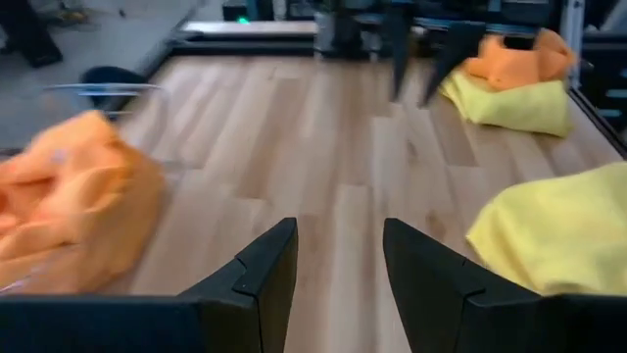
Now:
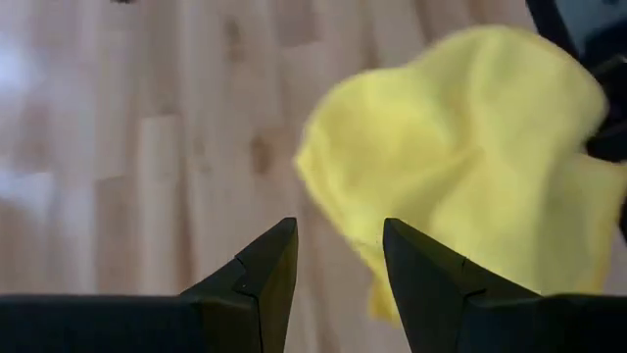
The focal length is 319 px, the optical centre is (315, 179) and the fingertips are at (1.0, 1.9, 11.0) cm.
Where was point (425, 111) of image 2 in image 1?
[599, 205]
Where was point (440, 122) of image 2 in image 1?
[617, 212]
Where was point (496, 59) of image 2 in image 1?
out of view
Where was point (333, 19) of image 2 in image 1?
[486, 155]
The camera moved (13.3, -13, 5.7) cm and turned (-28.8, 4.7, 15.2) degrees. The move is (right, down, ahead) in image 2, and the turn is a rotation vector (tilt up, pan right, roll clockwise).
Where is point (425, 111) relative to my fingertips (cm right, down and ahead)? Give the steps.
Match in image 1: (599, 205)
Lens distortion: small
Corrected for the turn = (599, 205) rotated by (28.8, -4.7, -15.2) degrees = (568, -41)
Shift in y = -41 - 111 = -152 px
Pixels from centre = -41 - 179 = -220 px
Depth = (focal length · move down - pixels from centre · move ahead) / shift = (319 · (-13) - (-220) · 5.7) / (-152) = (-4147 - (-1254)) / (-152) = -2893 / (-152) = 19.0 cm
Right of the camera = (x - centre x) · depth / focal length = (425 - 315) · 19.0 / 319 = 6.6 cm
Down from the camera = (y - centre y) · depth / focal length = (111 - 179) · 19.0 / 319 = -4.1 cm
From the fingertips = (right, down, depth) - fingertips = (6.6, -4.1, 19.0) - (1.0, 1.9, 11.0) = (5.6, -6.0, 8.0) cm
Would closing now pinch that exact spot? no
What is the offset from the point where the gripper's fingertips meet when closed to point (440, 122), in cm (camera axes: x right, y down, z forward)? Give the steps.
Match in image 1: (617, 212)
Lens distortion: small
Corrected for the turn = (617, 212) rotated by (28.8, -4.7, -15.2) degrees = (585, -37)
Shift in y = -37 - 122 = -159 px
Pixels from centre = -37 - 179 = -216 px
Depth = (focal length · move down - pixels from centre · move ahead) / shift = (319 · (-13) - (-216) · 5.7) / (-159) = (-4147 - (-1231.2)) / (-159) = -2915.8 / (-159) = 18.3 cm
Right of the camera = (x - centre x) · depth / focal length = (440 - 315) · 18.3 / 319 = 7.2 cm
Down from the camera = (y - centre y) · depth / focal length = (122 - 179) · 18.3 / 319 = -3.3 cm
From the fingertips = (right, down, depth) - fingertips = (7.2, -3.3, 18.3) - (1.0, 1.9, 11.0) = (6.2, -5.2, 7.3) cm
Would closing now pinch that exact spot? no
